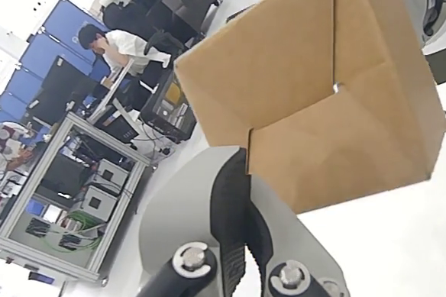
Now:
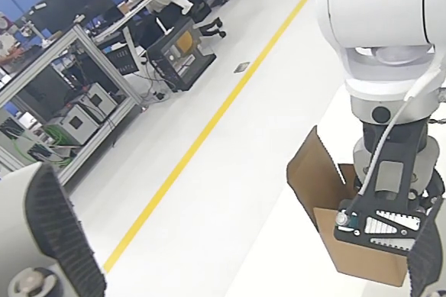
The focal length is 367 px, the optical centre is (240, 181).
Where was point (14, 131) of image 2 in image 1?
[41, 229]
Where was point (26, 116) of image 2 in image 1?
[50, 209]
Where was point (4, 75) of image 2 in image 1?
[20, 177]
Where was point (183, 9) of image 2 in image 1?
[163, 63]
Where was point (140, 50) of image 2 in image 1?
[135, 113]
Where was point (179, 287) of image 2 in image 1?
out of view
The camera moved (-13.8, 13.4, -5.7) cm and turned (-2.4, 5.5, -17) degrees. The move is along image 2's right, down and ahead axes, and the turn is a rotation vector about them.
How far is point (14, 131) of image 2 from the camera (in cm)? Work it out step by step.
Match in image 1: (41, 229)
Lens distortion: too large to triangulate
Estimated depth ≈ 275.7 cm
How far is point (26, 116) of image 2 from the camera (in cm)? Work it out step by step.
Match in image 1: (50, 209)
Lens distortion: too large to triangulate
Estimated depth ≈ 336.4 cm
